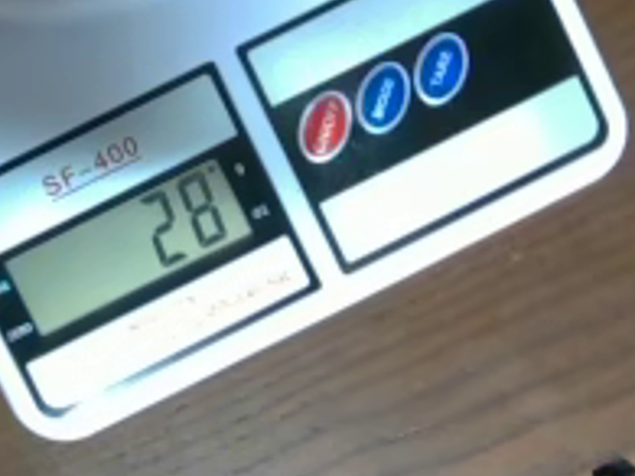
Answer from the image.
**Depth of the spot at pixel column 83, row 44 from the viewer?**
22.3 cm

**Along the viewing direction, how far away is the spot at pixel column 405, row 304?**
25.8 cm

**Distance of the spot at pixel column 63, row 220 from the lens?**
22.4 cm

